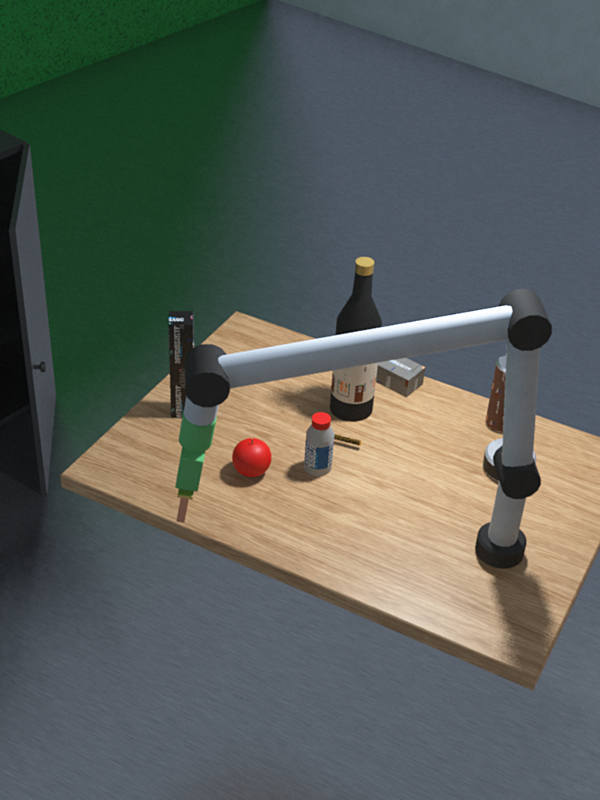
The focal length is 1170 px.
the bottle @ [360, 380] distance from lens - 1.98m.
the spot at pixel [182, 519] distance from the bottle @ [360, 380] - 0.45m.
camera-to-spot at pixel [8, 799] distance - 2.34m.
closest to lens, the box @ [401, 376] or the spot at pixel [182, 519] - The spot at pixel [182, 519].
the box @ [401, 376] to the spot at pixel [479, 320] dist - 0.58m.
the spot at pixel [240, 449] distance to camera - 1.88m.
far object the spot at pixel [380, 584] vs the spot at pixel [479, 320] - The spot at pixel [380, 584].
